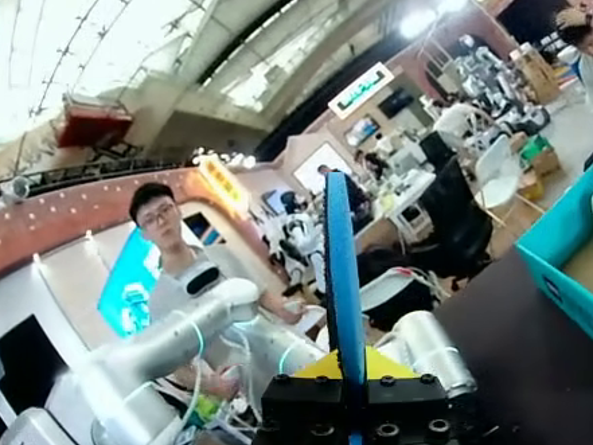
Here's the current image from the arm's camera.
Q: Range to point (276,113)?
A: 690.4 centimeters or so.
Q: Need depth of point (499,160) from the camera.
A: About 147.6 centimeters.
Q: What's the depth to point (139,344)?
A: 39.4 centimeters, roughly.
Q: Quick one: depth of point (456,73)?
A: Looks like 452.1 centimeters.
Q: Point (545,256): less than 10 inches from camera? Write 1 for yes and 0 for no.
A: 0
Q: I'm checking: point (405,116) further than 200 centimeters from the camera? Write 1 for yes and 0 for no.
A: 1
